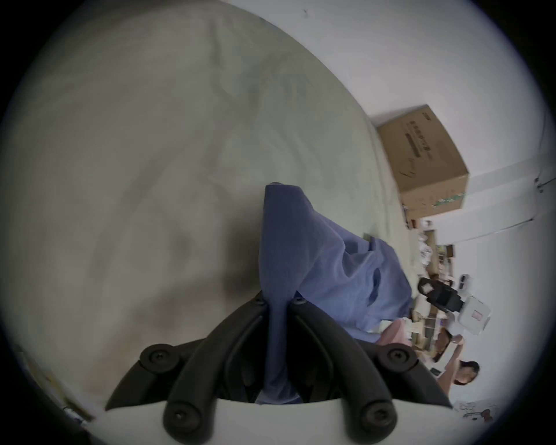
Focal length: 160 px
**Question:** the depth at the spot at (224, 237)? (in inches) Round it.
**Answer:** approx. 5 inches

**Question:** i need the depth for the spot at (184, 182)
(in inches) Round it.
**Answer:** approx. 5 inches

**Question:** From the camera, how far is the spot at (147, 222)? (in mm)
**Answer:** approx. 94 millimetres

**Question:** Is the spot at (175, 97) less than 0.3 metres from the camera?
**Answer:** yes

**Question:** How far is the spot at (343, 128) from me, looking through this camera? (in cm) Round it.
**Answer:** approx. 39 centimetres

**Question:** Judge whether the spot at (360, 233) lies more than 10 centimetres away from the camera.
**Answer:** yes

